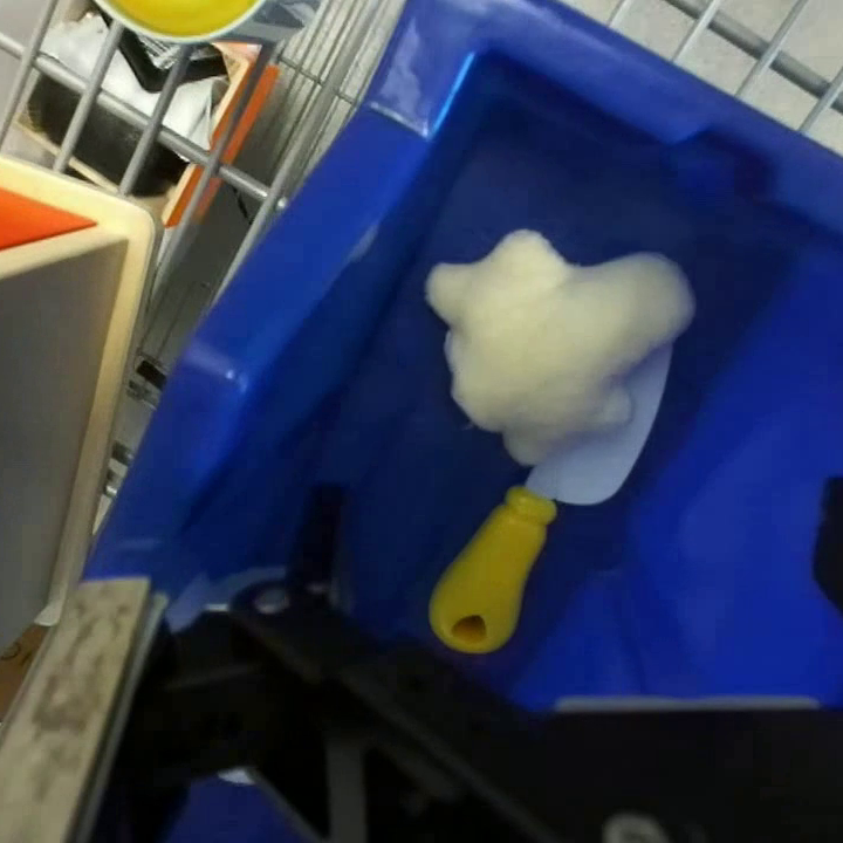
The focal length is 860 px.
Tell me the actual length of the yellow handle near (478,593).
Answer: around 0.051 m
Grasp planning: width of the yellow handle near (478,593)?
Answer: Maybe 0.021 m.
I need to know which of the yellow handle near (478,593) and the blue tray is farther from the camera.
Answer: It would be the yellow handle.
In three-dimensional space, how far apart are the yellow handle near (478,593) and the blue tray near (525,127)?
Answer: I'd say 0.130 m.
